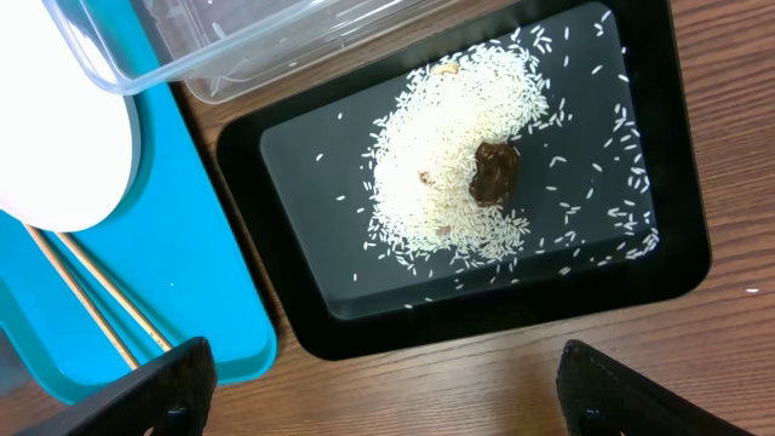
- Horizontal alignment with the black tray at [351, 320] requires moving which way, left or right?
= left
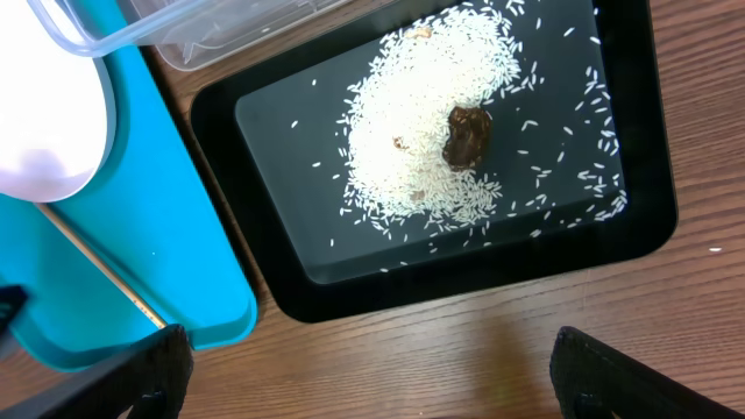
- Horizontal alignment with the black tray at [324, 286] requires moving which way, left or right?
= left
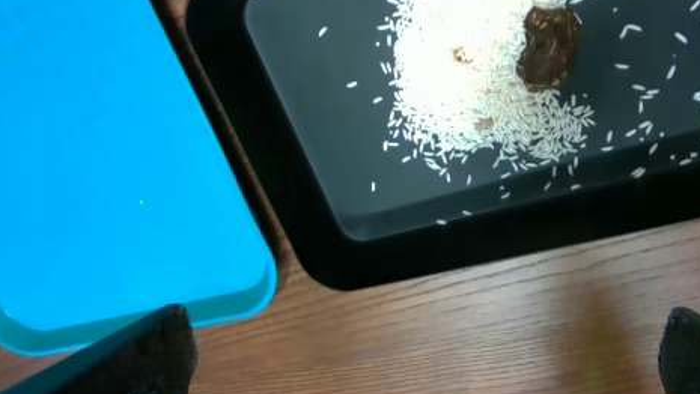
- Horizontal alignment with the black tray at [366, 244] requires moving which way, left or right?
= left
